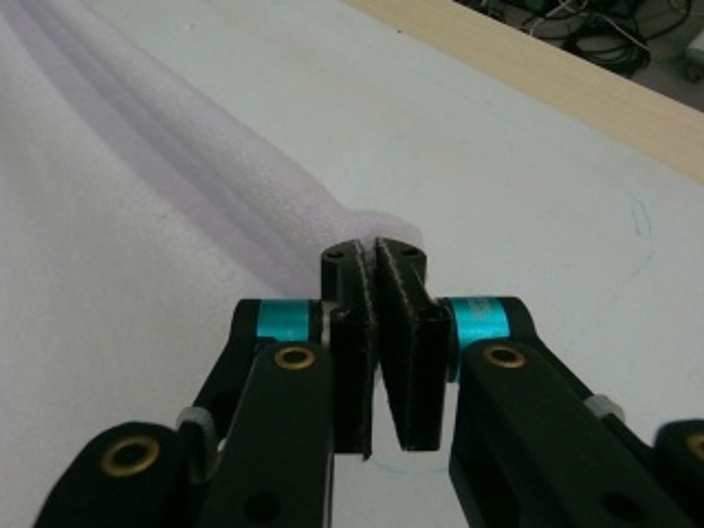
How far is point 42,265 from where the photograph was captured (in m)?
0.22

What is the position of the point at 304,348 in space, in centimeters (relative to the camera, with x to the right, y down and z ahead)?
(-0.7, 1.3, 7.4)

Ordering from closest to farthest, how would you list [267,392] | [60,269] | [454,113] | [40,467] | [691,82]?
[267,392] → [40,467] → [60,269] → [454,113] → [691,82]

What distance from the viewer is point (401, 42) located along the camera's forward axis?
31.0 centimetres

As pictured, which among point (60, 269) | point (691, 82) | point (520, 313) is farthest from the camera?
point (691, 82)

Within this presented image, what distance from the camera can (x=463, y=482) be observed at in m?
0.07

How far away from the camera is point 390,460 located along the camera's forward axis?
173 mm

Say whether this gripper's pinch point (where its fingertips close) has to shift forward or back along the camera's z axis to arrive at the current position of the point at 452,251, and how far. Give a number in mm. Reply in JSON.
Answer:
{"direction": "forward", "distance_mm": 108}

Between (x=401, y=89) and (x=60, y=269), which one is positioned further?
(x=401, y=89)

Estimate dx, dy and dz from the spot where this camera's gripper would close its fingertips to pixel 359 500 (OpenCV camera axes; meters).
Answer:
(0.002, 0.076, 0.053)

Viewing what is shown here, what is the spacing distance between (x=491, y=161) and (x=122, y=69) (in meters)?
0.21

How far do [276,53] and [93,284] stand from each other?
0.19m

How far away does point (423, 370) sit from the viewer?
0.08 meters

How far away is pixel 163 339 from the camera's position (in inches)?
7.76

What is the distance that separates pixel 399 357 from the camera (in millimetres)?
88

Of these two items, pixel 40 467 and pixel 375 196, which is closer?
pixel 40 467

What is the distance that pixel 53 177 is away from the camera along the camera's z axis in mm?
252

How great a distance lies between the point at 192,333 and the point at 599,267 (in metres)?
0.18

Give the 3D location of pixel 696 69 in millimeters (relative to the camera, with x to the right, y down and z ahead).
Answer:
(861, -489, 1256)

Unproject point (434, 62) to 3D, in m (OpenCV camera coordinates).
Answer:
(0.050, -0.124, 0.298)

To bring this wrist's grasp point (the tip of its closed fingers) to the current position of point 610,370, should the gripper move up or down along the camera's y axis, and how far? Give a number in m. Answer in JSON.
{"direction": "down", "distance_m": 0.034}

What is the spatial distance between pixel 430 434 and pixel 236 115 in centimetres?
23.9

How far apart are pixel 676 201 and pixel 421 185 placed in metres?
0.12

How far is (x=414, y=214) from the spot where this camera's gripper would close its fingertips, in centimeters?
12.8

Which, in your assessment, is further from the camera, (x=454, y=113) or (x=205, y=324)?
(x=454, y=113)

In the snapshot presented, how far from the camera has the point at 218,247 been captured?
22.0cm

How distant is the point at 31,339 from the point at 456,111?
0.24m
